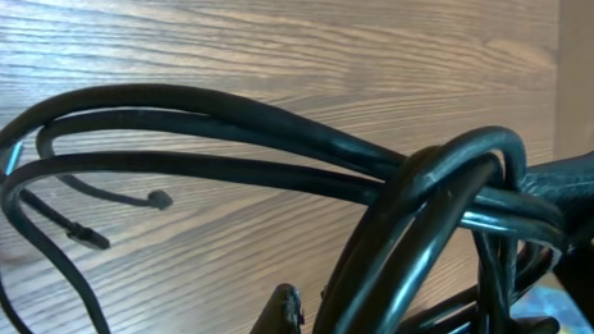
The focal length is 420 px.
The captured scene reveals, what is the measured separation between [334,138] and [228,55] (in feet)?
0.972

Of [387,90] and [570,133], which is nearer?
[387,90]

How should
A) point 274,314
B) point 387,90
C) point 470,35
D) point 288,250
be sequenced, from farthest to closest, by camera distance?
1. point 470,35
2. point 387,90
3. point 288,250
4. point 274,314

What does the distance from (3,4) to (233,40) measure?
0.158 meters

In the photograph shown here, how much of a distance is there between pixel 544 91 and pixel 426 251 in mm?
785

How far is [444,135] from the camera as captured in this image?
0.550 metres

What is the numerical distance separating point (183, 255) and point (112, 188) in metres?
0.080

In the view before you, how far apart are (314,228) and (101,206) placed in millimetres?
203

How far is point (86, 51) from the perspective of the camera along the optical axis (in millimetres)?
293

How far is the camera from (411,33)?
491 mm

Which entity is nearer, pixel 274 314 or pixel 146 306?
pixel 274 314

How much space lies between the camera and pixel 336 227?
1.474 feet

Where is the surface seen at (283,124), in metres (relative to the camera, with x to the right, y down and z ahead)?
(-0.002, -0.008, 0.081)

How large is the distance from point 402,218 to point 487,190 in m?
0.025

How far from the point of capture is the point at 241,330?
1.285 ft

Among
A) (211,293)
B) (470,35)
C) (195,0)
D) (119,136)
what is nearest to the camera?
(119,136)

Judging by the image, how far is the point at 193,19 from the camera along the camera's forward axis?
0.334 meters

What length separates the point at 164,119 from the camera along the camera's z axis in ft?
0.285

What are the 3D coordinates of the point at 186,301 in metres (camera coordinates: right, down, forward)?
(-0.093, 0.113, 0.357)

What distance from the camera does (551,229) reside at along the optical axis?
97 millimetres

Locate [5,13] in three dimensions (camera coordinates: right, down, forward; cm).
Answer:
(-18.1, -9.6, 26.4)

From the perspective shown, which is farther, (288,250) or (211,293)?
(288,250)

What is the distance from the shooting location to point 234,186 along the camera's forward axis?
1.217 ft
